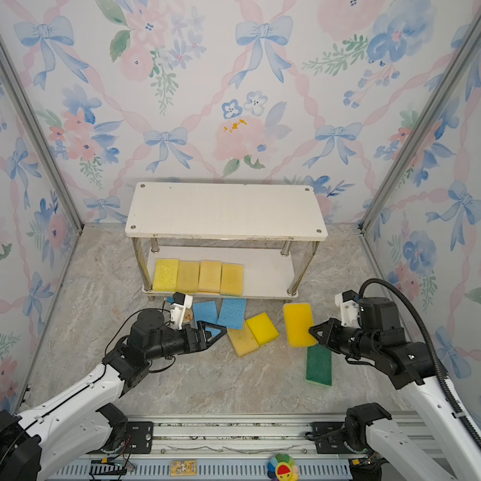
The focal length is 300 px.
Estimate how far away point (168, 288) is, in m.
0.948
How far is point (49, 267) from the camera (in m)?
1.061
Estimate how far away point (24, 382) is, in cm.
89.0
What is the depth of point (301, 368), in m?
0.867
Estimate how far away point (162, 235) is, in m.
0.734
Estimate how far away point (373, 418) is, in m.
0.651
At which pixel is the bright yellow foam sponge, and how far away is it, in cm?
(261, 326), 93.3 cm
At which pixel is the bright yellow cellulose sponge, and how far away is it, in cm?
(166, 273), 98.6 cm
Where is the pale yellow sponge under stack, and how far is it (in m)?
(244, 342), 0.901 m
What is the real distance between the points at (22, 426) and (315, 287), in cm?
90.5
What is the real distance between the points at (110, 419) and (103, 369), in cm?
15.5
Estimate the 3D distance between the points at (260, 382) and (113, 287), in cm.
57.3
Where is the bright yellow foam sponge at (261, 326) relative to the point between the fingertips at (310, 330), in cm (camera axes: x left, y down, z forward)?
9.5, 2.8, 16.5
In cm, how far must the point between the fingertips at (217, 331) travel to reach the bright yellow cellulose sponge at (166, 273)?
30.8
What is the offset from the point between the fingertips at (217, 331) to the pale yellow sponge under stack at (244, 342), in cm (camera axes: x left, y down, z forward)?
-8.7, 6.7, 14.3
